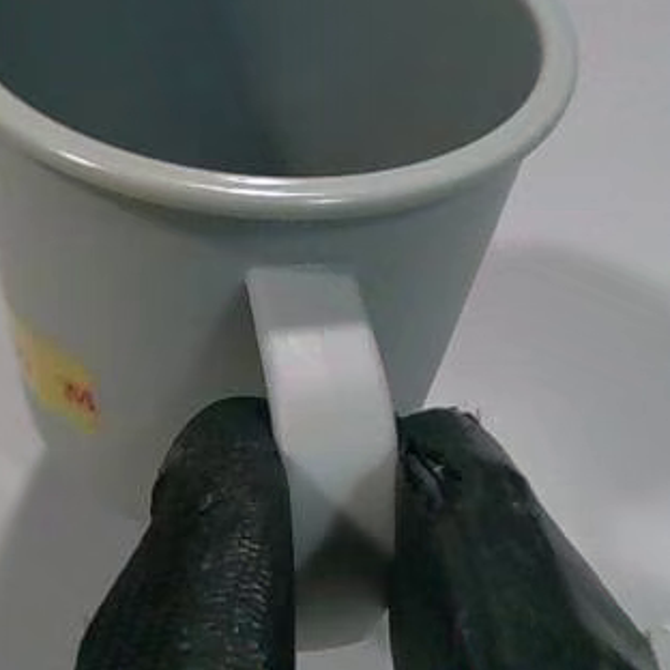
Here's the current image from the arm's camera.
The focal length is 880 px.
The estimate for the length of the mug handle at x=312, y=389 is 4 cm.
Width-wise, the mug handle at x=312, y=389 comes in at 1 cm.
